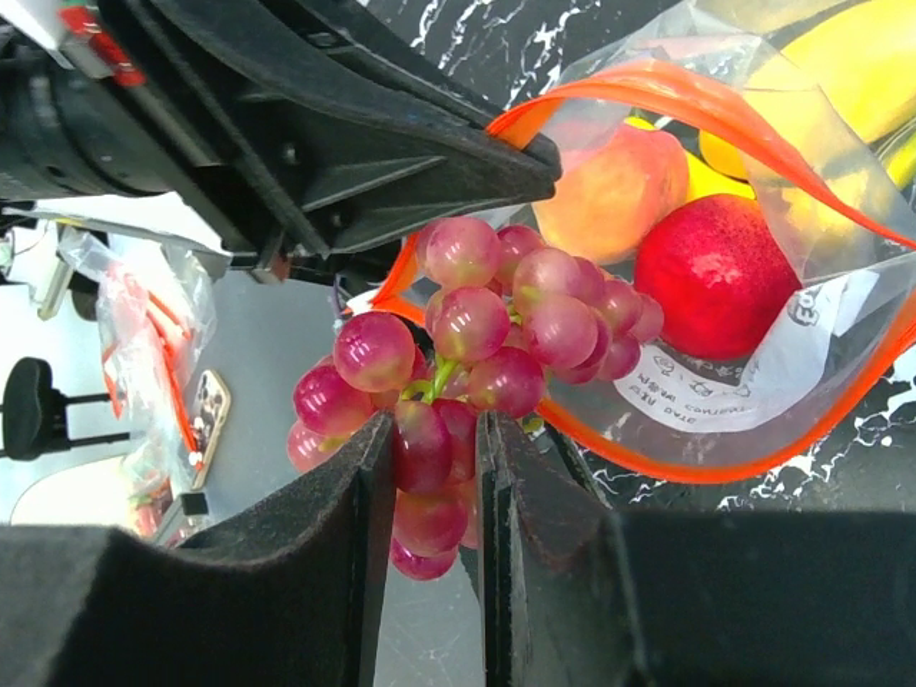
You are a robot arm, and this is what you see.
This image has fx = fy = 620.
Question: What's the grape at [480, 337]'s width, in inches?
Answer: 0.7 inches

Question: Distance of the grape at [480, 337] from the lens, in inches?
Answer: 5.7 inches

